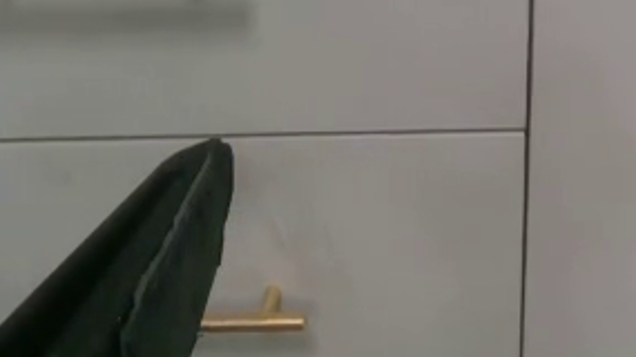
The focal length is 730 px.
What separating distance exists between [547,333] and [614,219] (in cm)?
10.1

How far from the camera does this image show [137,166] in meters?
0.42

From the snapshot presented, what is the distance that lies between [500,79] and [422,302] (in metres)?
0.16

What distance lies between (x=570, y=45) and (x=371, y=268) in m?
0.18

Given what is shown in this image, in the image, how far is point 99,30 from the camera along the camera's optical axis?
37.3 cm

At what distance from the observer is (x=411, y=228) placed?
0.42m

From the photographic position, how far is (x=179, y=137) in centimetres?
40.4

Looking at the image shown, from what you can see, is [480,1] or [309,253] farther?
[309,253]

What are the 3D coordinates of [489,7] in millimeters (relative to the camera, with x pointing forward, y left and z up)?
(330, -80, 80)

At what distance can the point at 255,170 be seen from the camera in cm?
41.0

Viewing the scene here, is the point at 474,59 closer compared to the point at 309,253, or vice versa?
the point at 474,59

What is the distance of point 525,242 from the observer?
0.41 meters

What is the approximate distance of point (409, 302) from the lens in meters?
0.46

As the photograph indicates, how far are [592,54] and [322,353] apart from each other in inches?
10.62

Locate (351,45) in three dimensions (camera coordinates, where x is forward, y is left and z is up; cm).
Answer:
(35.5, -1.8, 6.4)

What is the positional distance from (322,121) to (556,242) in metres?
0.15

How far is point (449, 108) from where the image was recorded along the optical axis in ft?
1.20

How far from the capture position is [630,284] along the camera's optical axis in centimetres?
42.2

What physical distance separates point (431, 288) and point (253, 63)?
17.7 centimetres

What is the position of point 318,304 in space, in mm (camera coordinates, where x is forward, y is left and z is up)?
(467, -2, -79)
